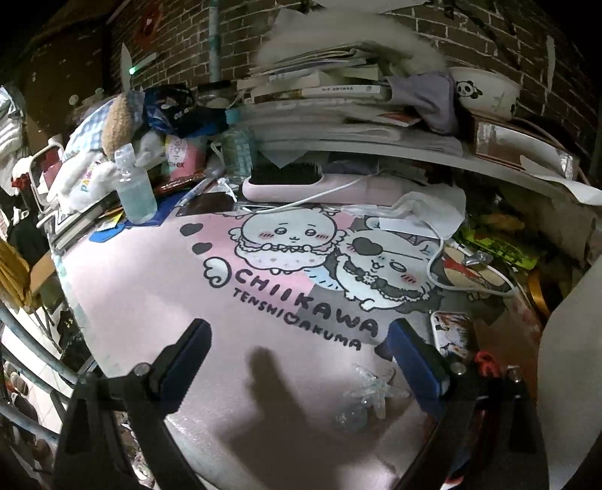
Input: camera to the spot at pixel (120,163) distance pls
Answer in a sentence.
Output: The spot at pixel (120,163) sits about 0.20 metres away.
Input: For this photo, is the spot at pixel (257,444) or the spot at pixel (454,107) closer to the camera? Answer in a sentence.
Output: The nearer one is the spot at pixel (257,444).
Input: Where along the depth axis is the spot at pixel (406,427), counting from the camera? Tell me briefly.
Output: 0.10 metres.
